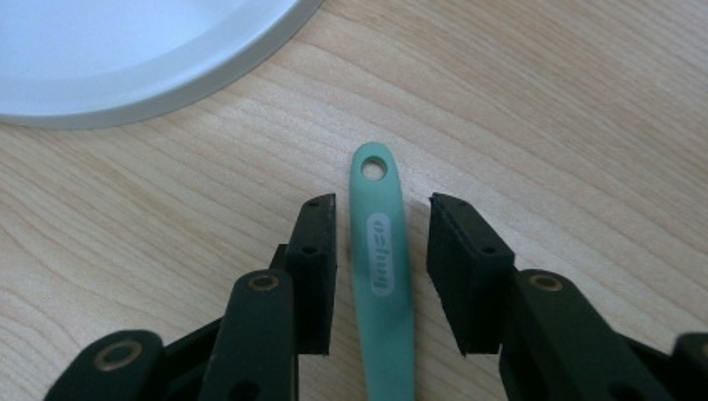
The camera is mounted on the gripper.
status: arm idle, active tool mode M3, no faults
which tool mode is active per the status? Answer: The active tool mode is M3.
How far away does the handle seen at (x=383, y=251) sit from the point where this was shot? Round it. Answer: Approx. 11 cm.
Compute the depth of the spot at (x=658, y=39) in camera coordinates. Round it. Answer: Approx. 12 cm.
How far from the spot at (x=59, y=27) is the handle seen at (x=383, y=251)? Round it. Answer: Approx. 13 cm.
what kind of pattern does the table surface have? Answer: Light wood grain
depth of the spot at (x=546, y=57)
Round it. Answer: Approx. 12 cm.
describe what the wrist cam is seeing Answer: A green utensil handle lies on a light wood-look surface between two black gripper fingers. Part of a pale, round-edged plate or lid shows in the top left corner. The rest of the surface is clear.
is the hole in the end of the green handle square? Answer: No, it's round.
